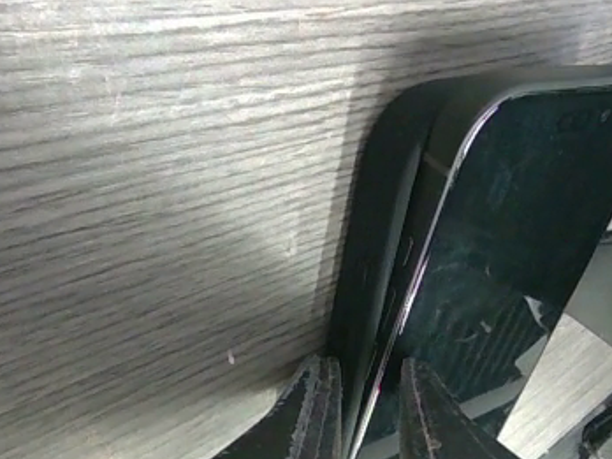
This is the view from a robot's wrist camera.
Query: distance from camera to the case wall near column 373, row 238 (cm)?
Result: roughly 12.8cm
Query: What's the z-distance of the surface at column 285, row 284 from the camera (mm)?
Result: roughly 130mm
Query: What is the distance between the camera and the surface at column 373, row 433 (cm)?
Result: roughly 15.1cm
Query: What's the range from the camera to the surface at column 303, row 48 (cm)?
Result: roughly 10.6cm
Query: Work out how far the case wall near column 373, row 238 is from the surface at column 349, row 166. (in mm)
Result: roughly 14mm
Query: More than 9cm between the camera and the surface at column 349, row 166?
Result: yes
